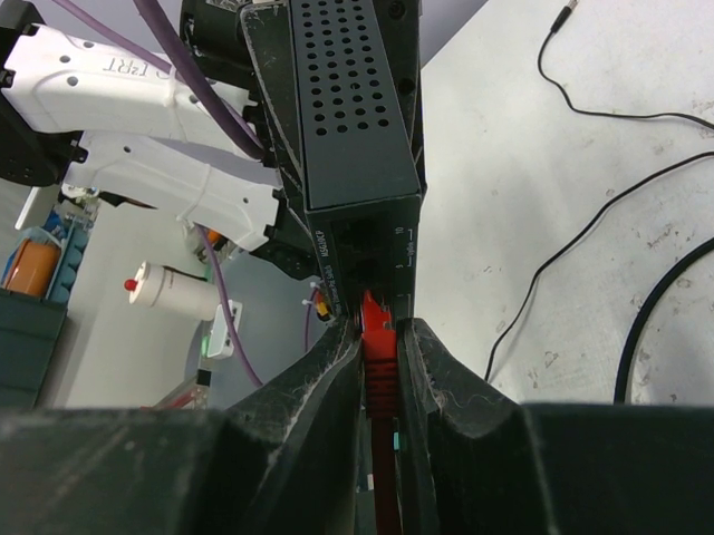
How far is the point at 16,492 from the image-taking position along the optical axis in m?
0.031

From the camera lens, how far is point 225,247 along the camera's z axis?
3.775 ft

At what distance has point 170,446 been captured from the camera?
1.27 inches

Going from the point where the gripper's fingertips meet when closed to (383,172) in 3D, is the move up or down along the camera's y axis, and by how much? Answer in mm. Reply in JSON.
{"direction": "up", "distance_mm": 39}

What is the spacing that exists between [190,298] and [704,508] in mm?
1013

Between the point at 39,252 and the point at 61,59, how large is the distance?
8.016 ft

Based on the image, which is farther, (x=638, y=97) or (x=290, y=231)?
(x=290, y=231)

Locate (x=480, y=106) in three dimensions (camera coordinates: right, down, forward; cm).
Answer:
(14.4, -18.7, 55.3)

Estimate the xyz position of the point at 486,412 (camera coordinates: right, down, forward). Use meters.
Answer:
(0.020, 0.022, 0.074)

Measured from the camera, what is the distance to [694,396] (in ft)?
0.940

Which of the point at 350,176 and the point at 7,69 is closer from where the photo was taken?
the point at 350,176

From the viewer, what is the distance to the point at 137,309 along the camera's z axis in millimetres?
2538

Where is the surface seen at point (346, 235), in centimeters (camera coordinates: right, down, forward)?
(-0.2, -0.8, 11.5)

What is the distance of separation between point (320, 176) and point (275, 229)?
437mm

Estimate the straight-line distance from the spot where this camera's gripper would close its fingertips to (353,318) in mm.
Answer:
13

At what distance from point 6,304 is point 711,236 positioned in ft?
8.233

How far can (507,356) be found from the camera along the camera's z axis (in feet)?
1.348

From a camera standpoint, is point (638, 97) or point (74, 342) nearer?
point (638, 97)

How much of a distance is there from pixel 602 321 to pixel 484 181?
0.209m

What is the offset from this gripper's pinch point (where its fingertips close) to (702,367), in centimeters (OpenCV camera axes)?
(21.0, 4.5, 13.8)

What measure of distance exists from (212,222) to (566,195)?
0.359 metres

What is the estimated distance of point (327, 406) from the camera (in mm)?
79

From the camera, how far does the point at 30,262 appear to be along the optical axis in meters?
2.375

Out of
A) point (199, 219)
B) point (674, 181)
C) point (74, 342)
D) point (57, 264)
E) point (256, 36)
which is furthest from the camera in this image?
point (57, 264)

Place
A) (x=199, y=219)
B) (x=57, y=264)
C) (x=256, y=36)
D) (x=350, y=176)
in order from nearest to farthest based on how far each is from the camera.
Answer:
(x=350, y=176), (x=256, y=36), (x=199, y=219), (x=57, y=264)

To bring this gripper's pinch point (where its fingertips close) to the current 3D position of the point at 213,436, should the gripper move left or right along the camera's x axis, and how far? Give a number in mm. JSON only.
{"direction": "left", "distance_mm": 16}

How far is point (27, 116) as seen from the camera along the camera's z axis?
14.94 inches
